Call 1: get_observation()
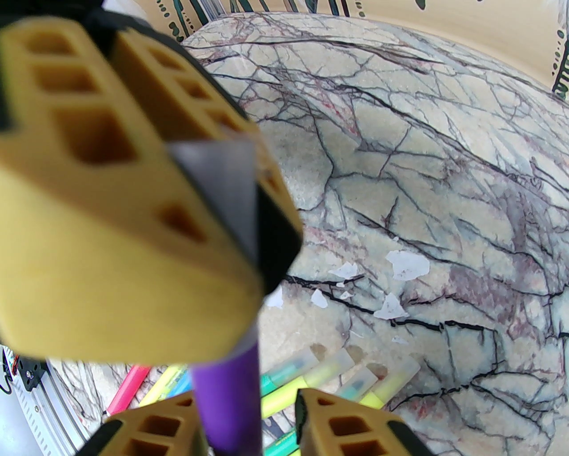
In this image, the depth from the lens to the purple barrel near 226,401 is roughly two inches.
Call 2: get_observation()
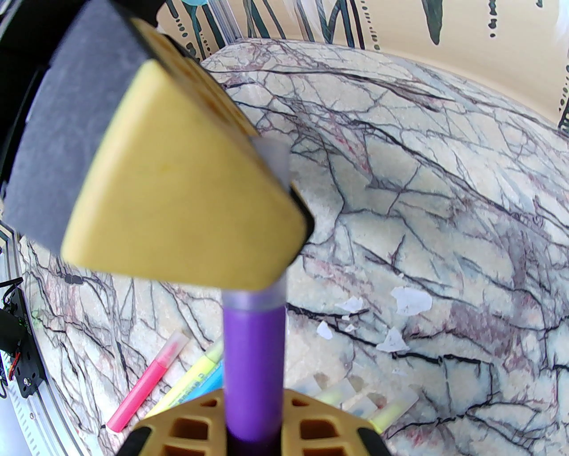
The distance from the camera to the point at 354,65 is sixteen inches.
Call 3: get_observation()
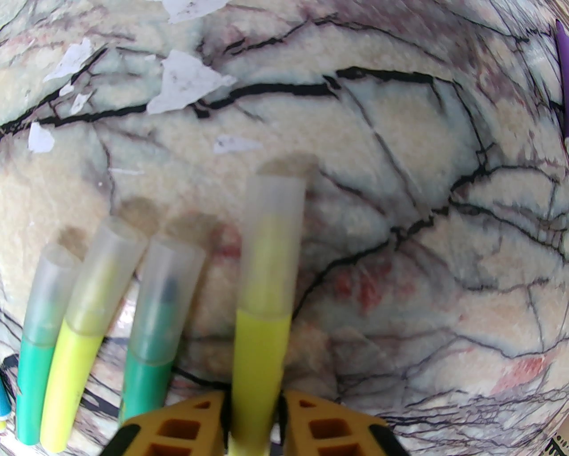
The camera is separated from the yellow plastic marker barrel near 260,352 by three inches.
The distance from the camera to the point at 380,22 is three inches.
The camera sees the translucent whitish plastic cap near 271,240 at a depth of three inches.
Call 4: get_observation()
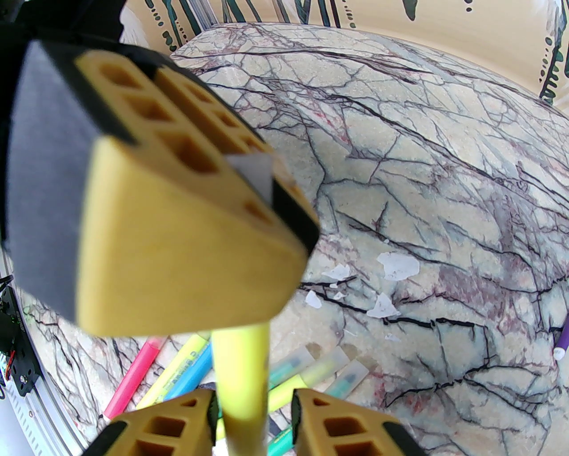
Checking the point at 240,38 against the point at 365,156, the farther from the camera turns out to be the point at 240,38.
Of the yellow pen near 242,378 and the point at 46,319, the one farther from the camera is the point at 46,319.
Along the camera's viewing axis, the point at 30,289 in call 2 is fifteen inches out.
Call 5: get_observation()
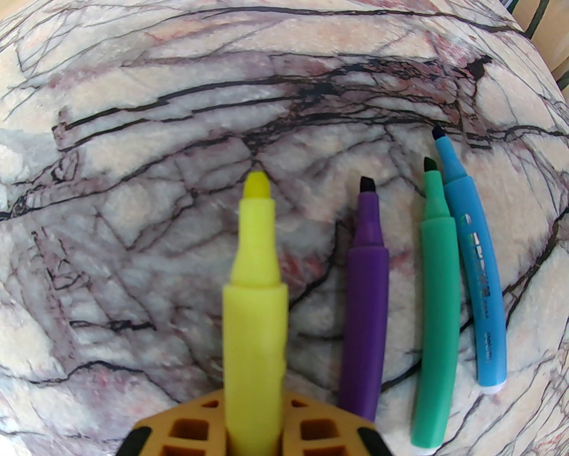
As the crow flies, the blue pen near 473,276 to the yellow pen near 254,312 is four inches.
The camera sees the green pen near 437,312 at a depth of four inches.
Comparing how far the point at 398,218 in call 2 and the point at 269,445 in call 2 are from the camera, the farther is the point at 398,218 in call 2.
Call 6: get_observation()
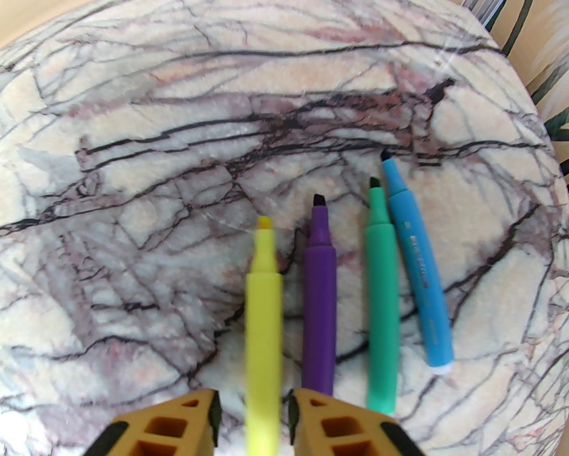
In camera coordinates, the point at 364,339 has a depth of five inches.
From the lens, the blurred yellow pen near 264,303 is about five inches away.
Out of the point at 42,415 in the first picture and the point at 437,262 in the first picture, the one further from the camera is the point at 42,415 in the first picture.
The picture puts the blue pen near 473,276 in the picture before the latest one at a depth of four inches.
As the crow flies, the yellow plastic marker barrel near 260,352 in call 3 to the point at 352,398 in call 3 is two inches.
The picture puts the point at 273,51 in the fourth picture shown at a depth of seventeen inches.
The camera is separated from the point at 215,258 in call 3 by three inches.
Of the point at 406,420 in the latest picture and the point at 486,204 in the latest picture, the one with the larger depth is the point at 486,204 in the latest picture.
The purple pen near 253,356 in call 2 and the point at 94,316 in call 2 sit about twelve inches from each other.
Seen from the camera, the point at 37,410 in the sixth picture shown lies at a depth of five inches.
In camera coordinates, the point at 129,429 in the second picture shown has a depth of eight inches.
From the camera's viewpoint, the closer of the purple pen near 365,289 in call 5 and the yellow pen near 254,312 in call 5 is the yellow pen.
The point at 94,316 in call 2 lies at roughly twelve inches from the camera.
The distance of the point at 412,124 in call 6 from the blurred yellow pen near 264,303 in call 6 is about six inches.
